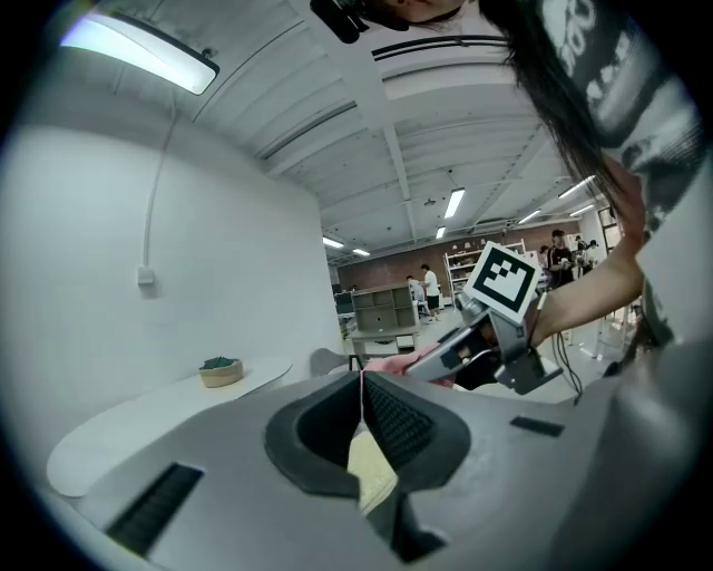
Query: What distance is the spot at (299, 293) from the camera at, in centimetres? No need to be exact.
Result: 173 cm
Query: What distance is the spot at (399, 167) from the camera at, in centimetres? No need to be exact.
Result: 177 cm
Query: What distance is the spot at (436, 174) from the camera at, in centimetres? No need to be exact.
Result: 220 cm
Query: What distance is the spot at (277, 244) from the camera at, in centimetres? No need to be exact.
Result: 156 cm
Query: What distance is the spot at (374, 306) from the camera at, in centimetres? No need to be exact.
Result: 250 cm
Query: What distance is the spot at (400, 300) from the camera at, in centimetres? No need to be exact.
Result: 232 cm
